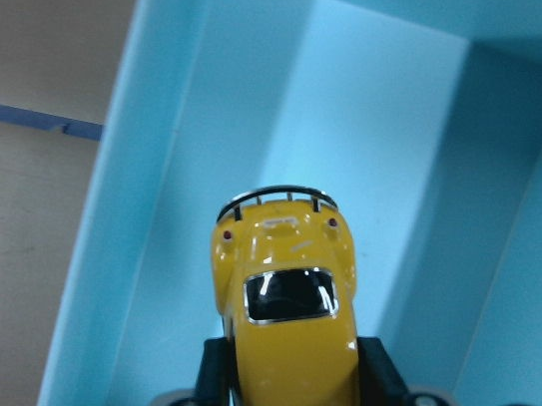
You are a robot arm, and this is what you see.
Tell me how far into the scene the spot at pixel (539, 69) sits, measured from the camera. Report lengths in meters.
0.280 meters
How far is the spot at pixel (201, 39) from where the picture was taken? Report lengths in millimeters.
269 millimeters
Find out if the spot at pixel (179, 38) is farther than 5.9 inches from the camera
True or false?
true
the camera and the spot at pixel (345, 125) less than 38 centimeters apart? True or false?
true
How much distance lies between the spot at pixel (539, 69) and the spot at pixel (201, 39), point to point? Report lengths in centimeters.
20.2 centimeters
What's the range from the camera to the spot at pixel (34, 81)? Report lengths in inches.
10.8 inches
